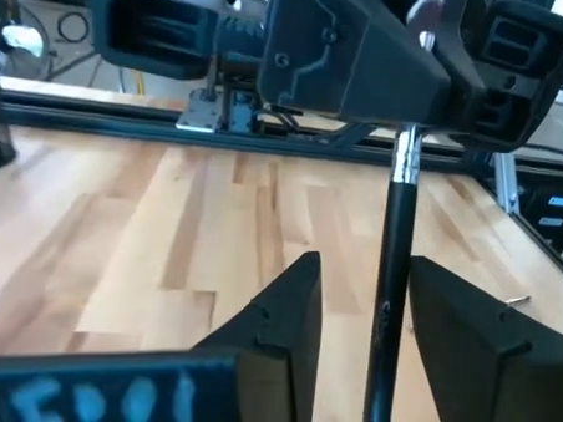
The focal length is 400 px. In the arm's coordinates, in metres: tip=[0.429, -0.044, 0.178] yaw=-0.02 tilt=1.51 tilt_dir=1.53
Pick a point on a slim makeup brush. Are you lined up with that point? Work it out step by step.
Slim makeup brush: pixel (389, 273)
Where the gripper would land if lowered straight down: (370, 271)
Gap right in the image ≈ 0.003 m
Gap up in the image ≈ -0.004 m
Image right, in the arm's axes = (cos(yaw), sin(yaw)) = (cos(-0.02), sin(-0.02)) = (1.000, -0.020)
Image up, in the arm's axes = (-sin(yaw), cos(yaw)) = (0.020, 1.000)
Move = gap right × image right + gap up × image up = 0.003 × (1.000, -0.020) + (-0.004) × (0.020, 1.000) = (0.003, -0.004) m
Goal = tip + move = (0.429, -0.044) + (0.003, -0.004) = (0.432, -0.048) m
Distance to move = √(0.003² + (-0.004)²) = 0.005 m
Lined up (within 0.02 m)? 0.005 < 0.02, so yes
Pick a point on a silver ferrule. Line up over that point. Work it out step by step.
Silver ferrule: pixel (405, 161)
Where the gripper would land if lowered straight down: (370, 271)
Gap right in the image ≈ 0.003 m
Gap up in the image ≈ 0.008 m
Image right, in the arm's axes = (cos(yaw), sin(yaw)) = (cos(-0.02), sin(-0.02)) = (1.000, -0.020)
Image up, in the arm's axes = (-sin(yaw), cos(yaw)) = (0.020, 1.000)
Move = gap right × image right + gap up × image up = 0.003 × (1.000, -0.020) + 0.008 × (0.020, 1.000) = (0.003, 0.008) m
Goal = tip + move = (0.429, -0.044) + (0.003, 0.008) = (0.432, -0.036) m
Distance to move = √(0.003² + 0.008²) = 0.009 m
Lined up before moving (within 0.02 m)? 0.009 < 0.02, so yes
